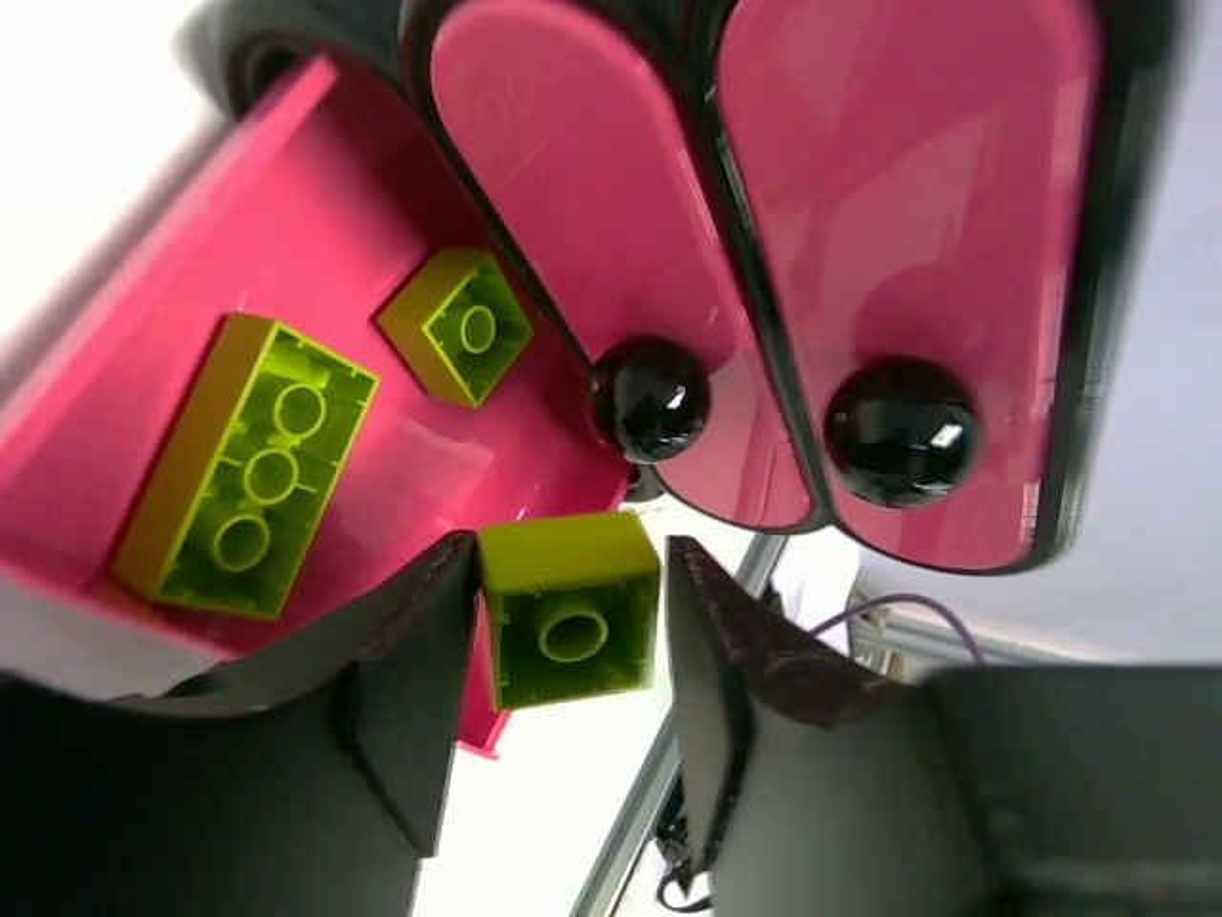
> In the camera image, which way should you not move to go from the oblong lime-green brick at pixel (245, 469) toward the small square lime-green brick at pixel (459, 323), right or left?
Left.
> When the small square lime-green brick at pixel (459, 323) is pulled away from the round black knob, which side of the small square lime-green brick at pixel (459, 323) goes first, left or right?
Left.
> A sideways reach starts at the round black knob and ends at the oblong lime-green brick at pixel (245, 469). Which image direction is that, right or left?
Left.
